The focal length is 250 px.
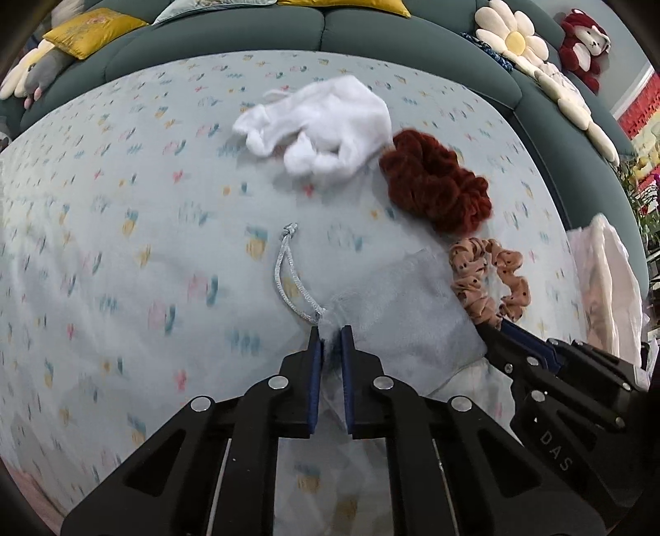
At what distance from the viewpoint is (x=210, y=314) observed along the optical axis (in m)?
0.123

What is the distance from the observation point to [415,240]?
0.515 ft

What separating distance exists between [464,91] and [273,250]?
0.363 meters

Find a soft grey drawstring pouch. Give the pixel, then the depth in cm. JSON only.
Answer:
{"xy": [406, 313], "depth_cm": 13.3}

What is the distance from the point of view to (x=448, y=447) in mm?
55

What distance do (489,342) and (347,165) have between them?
138 mm

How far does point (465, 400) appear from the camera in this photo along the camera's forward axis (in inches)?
2.49

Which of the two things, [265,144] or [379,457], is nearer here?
[379,457]

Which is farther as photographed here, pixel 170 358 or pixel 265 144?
pixel 265 144

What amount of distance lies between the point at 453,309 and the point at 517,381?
5.9 centimetres

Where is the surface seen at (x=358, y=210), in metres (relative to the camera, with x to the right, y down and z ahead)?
(0.017, -0.037, 0.158)

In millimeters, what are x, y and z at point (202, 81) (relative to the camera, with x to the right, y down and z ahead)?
(-143, -209, 199)

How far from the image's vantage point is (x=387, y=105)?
0.692 feet

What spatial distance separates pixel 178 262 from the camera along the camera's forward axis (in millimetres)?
130

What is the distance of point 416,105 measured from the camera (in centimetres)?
22.1

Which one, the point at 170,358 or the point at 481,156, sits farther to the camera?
the point at 481,156

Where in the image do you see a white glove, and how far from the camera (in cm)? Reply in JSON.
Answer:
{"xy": [326, 124], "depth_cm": 15.7}

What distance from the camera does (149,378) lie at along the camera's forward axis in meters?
0.103

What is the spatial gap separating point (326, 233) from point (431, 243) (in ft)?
0.226
